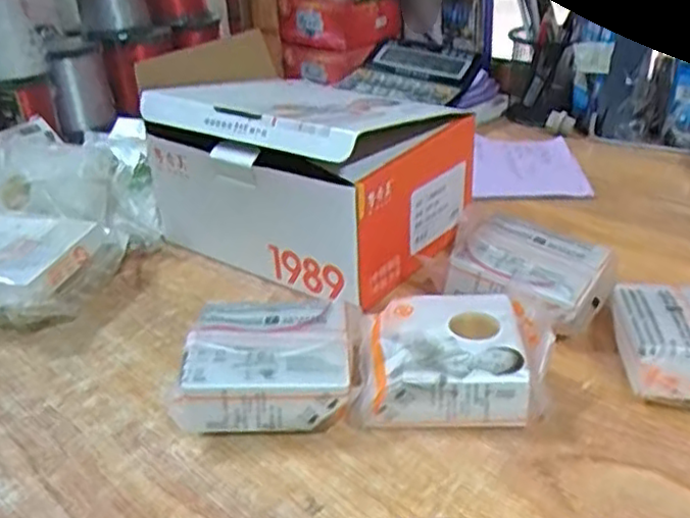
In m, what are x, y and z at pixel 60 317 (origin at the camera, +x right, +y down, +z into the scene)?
(-0.193, 0.040, 0.474)

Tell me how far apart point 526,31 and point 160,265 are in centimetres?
51.9

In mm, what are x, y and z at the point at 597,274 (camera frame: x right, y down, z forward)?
(164, 10, 454)

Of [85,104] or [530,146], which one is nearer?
[530,146]

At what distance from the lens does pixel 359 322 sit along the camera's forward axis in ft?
1.45

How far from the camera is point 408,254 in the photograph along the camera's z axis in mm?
508

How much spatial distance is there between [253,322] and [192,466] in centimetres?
8.6

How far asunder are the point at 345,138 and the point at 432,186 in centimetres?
11.8

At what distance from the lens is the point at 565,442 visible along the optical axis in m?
0.37

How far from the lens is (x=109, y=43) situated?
84.1 cm

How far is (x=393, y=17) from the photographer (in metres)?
0.92

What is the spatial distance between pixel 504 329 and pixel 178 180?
275mm

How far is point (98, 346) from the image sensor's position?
45.4 cm

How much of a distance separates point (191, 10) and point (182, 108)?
43.6cm

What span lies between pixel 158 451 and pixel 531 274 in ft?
0.81

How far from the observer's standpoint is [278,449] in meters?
0.37

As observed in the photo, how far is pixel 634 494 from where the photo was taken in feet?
1.10

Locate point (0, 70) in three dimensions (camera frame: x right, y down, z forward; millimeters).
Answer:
(-366, -200, 740)

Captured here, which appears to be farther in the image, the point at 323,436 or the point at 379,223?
the point at 379,223

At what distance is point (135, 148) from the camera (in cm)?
58.3

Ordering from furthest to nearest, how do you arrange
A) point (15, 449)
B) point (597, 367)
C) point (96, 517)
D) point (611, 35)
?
point (611, 35) > point (597, 367) > point (15, 449) > point (96, 517)

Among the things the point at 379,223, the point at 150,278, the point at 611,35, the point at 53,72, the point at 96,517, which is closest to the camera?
the point at 96,517

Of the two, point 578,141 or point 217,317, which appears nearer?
point 217,317
